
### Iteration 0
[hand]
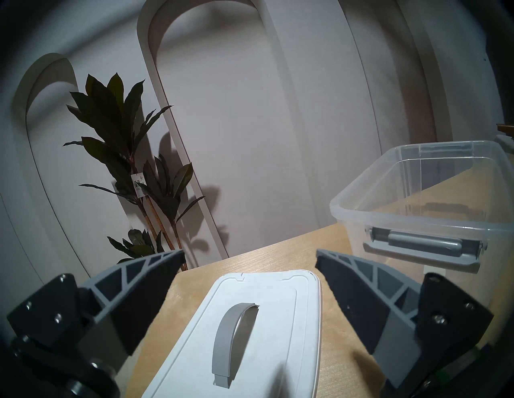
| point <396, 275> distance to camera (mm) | 68 |

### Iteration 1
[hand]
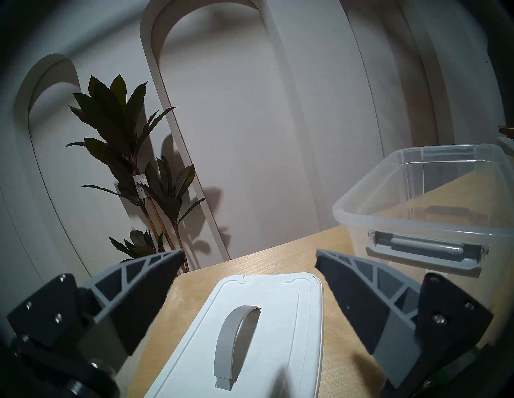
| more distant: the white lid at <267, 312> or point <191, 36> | point <191, 36> |
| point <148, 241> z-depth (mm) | 1123 |

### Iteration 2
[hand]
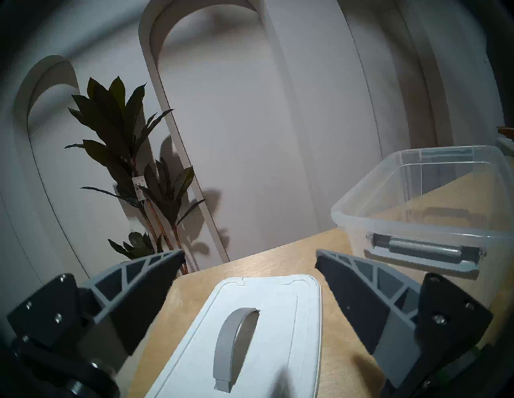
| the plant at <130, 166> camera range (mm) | 981 |

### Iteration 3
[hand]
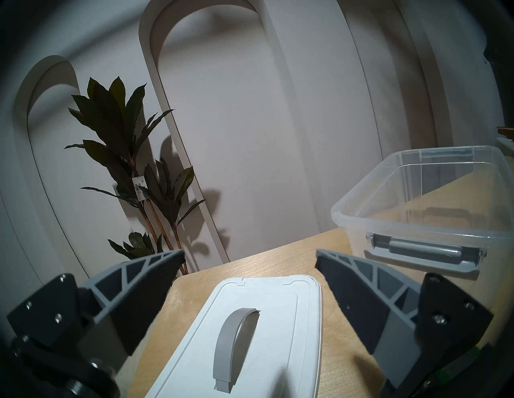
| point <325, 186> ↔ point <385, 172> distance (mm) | 1034 |
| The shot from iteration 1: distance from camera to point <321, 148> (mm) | 1239 |
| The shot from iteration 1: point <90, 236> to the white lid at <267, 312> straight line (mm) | 1830 |
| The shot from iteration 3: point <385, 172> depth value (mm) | 313 |
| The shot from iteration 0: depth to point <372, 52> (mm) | 1284 |
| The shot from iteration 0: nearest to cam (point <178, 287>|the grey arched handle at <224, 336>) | grey arched handle at <224, 336> |
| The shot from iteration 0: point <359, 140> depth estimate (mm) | 1248 |
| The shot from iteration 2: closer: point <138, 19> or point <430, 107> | point <138, 19> |
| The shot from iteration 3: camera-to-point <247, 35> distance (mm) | 1201 |
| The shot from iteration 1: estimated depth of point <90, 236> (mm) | 1466 |
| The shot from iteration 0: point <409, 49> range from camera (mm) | 1278 |
